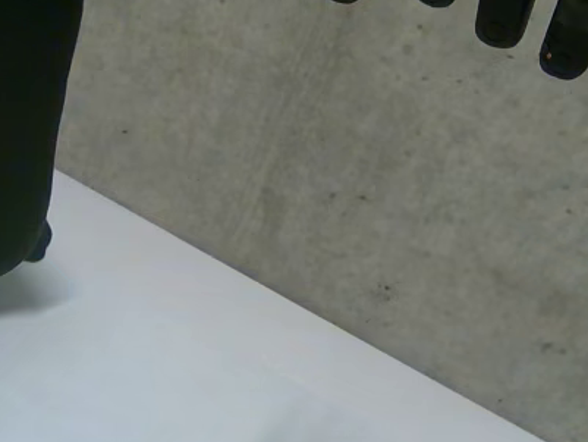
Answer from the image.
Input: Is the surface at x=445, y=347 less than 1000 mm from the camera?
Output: Yep
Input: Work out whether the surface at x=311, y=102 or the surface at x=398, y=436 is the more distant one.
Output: The surface at x=311, y=102
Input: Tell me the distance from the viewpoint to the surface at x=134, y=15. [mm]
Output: Approx. 774 mm
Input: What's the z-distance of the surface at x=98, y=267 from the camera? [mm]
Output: Approx. 647 mm
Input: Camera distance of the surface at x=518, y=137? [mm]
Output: Approx. 638 mm
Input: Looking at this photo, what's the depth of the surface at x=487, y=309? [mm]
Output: Approx. 682 mm
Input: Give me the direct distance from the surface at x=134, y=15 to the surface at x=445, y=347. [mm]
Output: Approx. 591 mm
